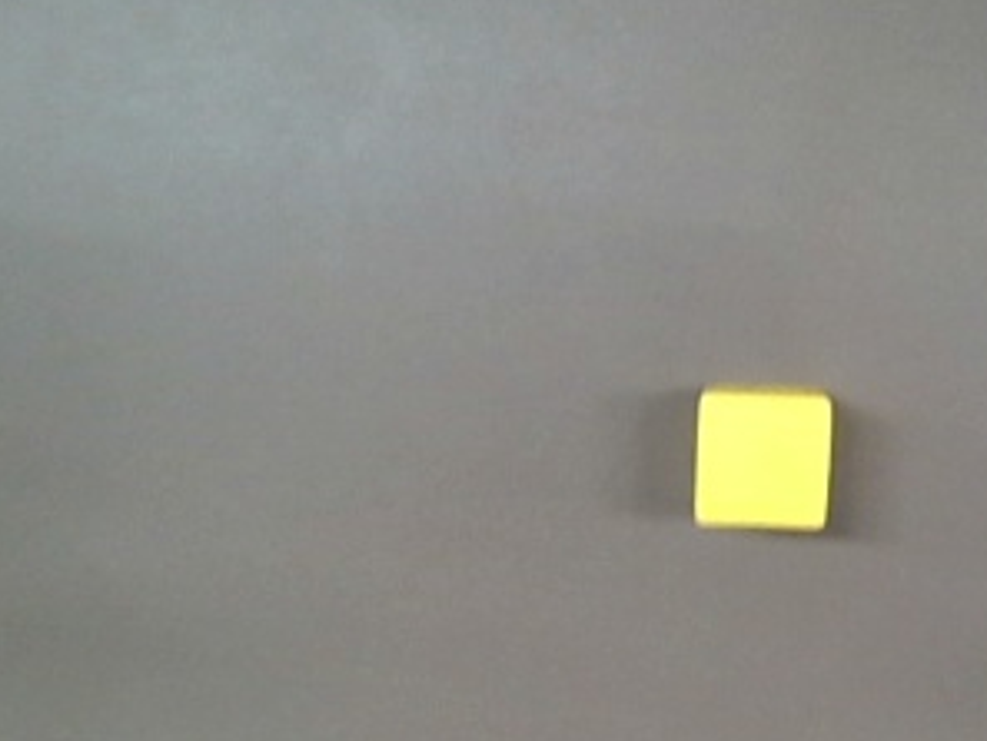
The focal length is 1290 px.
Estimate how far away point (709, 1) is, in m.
0.507
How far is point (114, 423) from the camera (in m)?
0.554
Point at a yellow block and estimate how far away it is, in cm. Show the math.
Pixel: (766, 440)
Opposite edges: (764, 390), (764, 526)
Apparent size = 526 - 390 = 136 px
Real size ≈ 5.1 cm
Distance = focal length * real size / apparent size = 1290 * 5.1 / 136 = 48.4 cm
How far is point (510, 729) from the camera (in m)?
0.557
